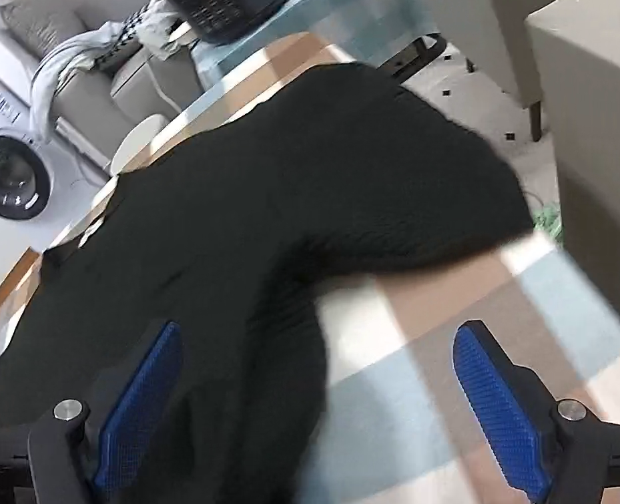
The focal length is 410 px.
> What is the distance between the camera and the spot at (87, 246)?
45.1 centimetres
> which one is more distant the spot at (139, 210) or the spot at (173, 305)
the spot at (139, 210)
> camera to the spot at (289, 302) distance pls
22.4 centimetres
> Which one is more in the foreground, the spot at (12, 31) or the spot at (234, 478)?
the spot at (234, 478)
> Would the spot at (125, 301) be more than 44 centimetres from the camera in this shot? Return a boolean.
false
